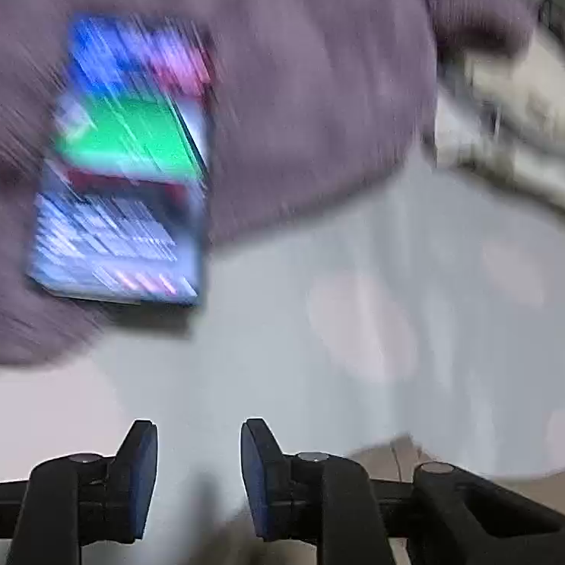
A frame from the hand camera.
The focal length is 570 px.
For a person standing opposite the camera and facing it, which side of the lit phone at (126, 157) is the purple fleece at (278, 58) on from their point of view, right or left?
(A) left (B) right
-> A
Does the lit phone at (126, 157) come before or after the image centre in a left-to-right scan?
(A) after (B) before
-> B
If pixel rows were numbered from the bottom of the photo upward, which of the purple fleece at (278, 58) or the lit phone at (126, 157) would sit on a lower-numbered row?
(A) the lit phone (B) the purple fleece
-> A
